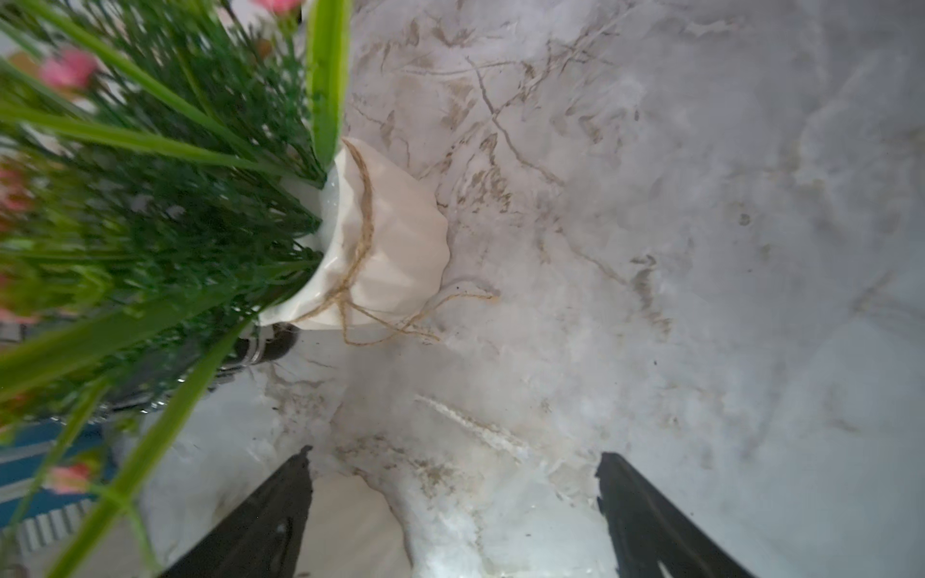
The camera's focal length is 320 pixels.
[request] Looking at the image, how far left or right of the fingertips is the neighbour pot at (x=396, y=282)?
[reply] Left 0.029 m
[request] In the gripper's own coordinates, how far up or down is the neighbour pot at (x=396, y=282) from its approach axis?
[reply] Up 0.022 m
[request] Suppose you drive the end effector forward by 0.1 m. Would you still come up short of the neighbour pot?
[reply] No
